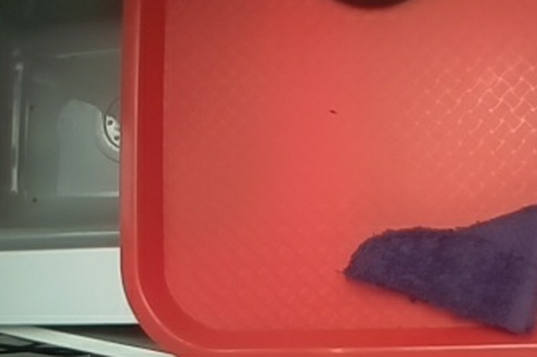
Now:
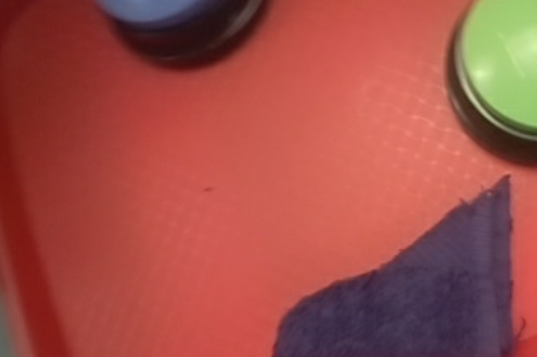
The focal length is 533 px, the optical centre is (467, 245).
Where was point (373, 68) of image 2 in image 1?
[503, 66]
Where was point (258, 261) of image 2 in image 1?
[355, 185]
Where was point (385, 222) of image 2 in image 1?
[468, 194]
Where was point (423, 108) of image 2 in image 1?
[531, 114]
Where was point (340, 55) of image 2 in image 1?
[479, 44]
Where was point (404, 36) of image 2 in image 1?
[536, 49]
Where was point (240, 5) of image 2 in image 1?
out of view
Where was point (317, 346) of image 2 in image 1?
[382, 271]
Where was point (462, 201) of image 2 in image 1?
out of view
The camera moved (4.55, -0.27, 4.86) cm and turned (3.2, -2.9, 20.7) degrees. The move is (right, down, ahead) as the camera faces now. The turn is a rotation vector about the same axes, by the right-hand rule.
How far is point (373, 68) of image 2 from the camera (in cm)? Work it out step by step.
Match in image 1: (503, 66)
Lens distortion: small
Corrected for the turn = (503, 66) rotated by (-3.2, 2.9, -20.7) degrees = (469, 92)
Parallax in x = 469 - 373 = 96 px
Pixels from centre = 469 - 467 = 2 px
Depth = (focal length * move right - pixels from centre * move ahead) / parallax = (533 * 4.55 - 2 * 4.86) / 96 = (2425.15 - 9.72) / 96 = 2415.43 / 96 = 25.2 cm
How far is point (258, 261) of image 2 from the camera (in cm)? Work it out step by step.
Match in image 1: (355, 185)
Lens distortion: small
Corrected for the turn = (355, 185) rotated by (-3.2, 2.9, -20.7) degrees = (374, 253)
Parallax in x = 374 - 258 = 116 px
Pixels from centre = 374 - 467 = -93 px
Depth = (focal length * move right - pixels from centre * move ahead) / parallax = (533 * 4.55 - (-93) * 4.86) / 116 = (2425.15 - (-451.98)) / 116 = 2877.13 / 116 = 24.8 cm
